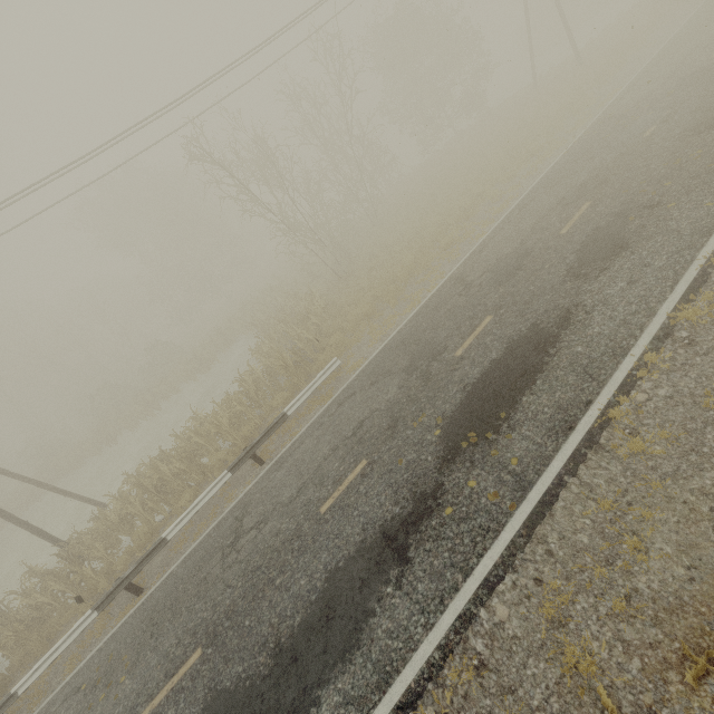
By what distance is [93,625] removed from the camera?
1109 cm

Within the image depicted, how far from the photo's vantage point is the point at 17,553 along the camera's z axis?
78.3 feet

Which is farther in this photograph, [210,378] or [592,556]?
[210,378]

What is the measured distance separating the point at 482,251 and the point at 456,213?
5.42 meters

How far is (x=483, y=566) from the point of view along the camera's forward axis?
541 centimetres

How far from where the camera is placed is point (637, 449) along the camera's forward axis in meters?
5.36

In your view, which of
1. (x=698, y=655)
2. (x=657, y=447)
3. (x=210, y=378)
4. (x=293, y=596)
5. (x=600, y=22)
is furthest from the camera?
(x=600, y=22)

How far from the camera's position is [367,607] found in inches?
235

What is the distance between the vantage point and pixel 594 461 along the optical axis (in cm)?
565

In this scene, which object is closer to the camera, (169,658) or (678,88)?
(169,658)

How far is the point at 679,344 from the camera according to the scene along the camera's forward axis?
20.3 ft

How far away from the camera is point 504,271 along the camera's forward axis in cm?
1090

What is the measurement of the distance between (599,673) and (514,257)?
10025 millimetres

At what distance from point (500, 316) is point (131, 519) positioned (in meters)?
15.6

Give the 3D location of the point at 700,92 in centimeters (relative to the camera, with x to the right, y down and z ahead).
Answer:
(1115, -861, 1160)

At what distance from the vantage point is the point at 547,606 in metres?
4.57

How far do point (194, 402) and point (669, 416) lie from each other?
957 inches

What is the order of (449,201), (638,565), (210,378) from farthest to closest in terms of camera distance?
(210,378) → (449,201) → (638,565)

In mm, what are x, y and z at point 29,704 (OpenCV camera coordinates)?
(-9193, 9757, 10023)

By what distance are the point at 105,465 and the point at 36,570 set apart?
13104 mm

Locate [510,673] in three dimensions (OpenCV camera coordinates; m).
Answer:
(1.93, 3.97, 4.48)

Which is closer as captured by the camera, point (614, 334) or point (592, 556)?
point (592, 556)

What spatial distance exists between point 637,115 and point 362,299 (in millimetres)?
12338
